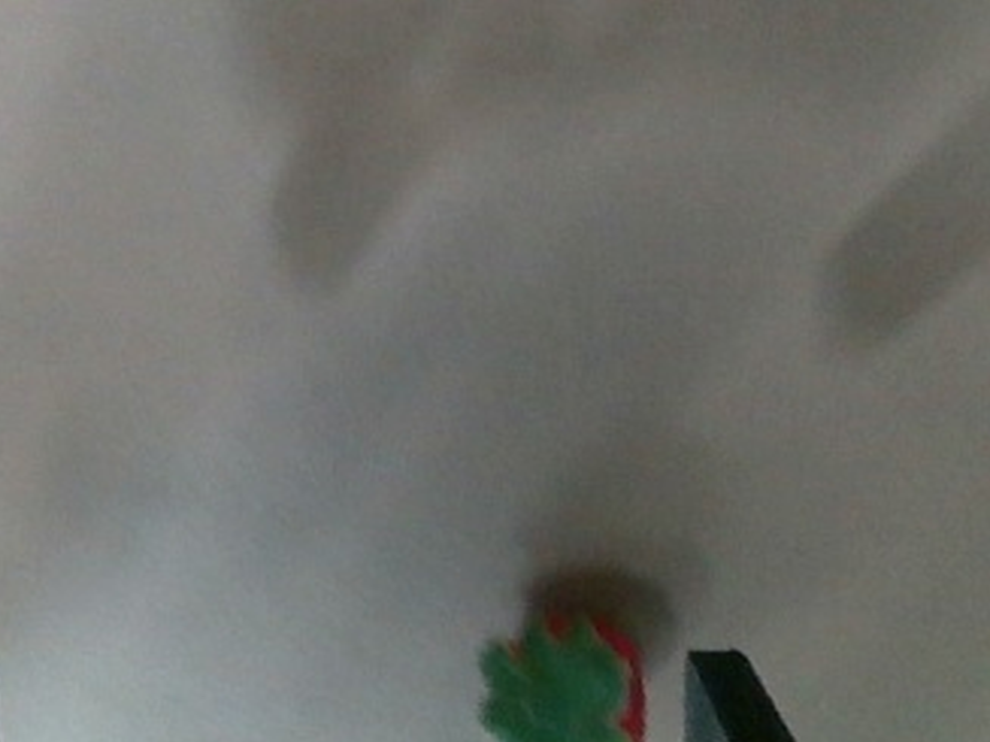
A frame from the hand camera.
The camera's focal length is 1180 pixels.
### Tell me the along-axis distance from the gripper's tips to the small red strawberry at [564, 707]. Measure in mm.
47 mm

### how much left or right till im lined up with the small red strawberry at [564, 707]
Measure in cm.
right by 3.8 cm

